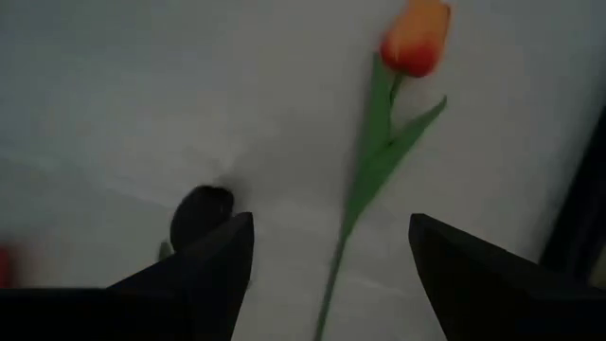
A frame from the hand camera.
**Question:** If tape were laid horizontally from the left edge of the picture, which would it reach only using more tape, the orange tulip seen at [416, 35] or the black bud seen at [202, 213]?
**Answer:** The orange tulip.

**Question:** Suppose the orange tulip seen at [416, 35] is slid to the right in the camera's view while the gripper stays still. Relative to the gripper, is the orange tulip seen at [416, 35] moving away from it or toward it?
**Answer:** Away from it.

